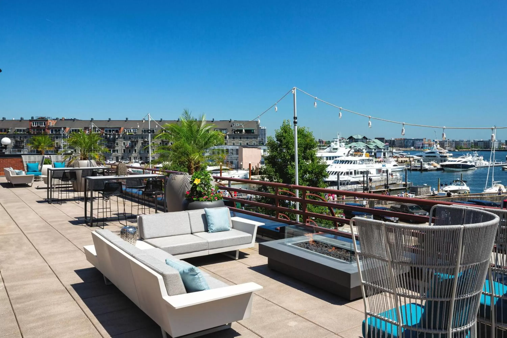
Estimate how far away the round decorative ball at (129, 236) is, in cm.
513.7
